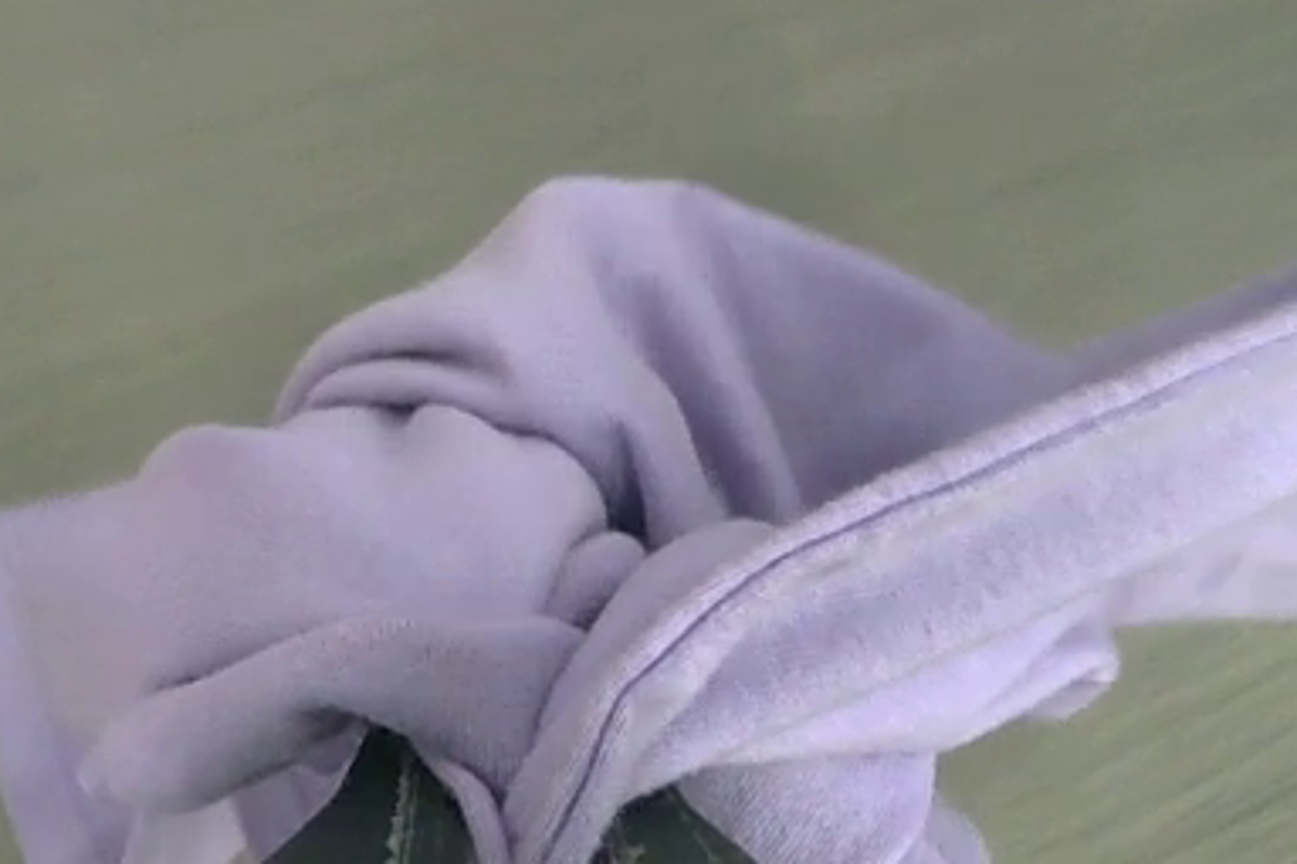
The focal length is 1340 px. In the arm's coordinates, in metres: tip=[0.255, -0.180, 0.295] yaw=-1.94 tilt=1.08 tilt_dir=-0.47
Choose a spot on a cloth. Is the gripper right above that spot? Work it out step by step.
Cloth: at (668, 587)
Spot straight below the gripper: (518, 715)
Error right in the image ≈ 0.007 m
Error up in the image ≈ 0.009 m
Image right, in the arm's axes = (cos(yaw), sin(yaw)) = (cos(-1.94), sin(-1.94)) = (-0.361, -0.933)
Image up, in the arm's axes = (-sin(yaw), cos(yaw)) = (0.933, -0.361)
Move = error right * image right + error up * image up = 0.007 * (-0.361, -0.933) + 0.009 * (0.933, -0.361) = (0.006, -0.010) m
Target = tip + move = (0.255, -0.180) + (0.006, -0.010) = (0.261, -0.190) m
Distance to move = sqrt(0.006^2 + (-0.010)^2) = 0.012 m
Lined up (within 0.02 m)? 0.012 < 0.02, so yes
